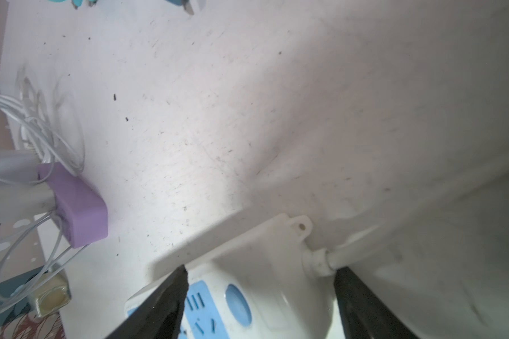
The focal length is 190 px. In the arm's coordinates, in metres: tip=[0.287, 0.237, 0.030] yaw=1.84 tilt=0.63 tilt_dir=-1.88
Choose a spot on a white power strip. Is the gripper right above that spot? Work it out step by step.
White power strip: pixel (271, 258)
Where the gripper would land: (263, 276)
Offset right in the picture ≈ 0.007 m
Offset up in the picture ≈ 0.013 m
Picture right, in the arm's axes = (cos(yaw), sin(yaw)) = (cos(1.84), sin(1.84)) = (-0.266, 0.964)
Picture up, in the arm's axes = (-sin(yaw), cos(yaw)) = (-0.964, -0.266)
Move = offset right × picture right + offset up × picture up = 0.007 × (-0.266, 0.964) + 0.013 × (-0.964, -0.266) = (-0.014, 0.003) m
Target = tip + move = (0.287, 0.237) + (-0.014, 0.003) = (0.273, 0.240) m
Length of the move = √((-0.014)² + 0.003²) = 0.014 m
Lined up (within 0.02 m)? 0.014 < 0.02, so yes
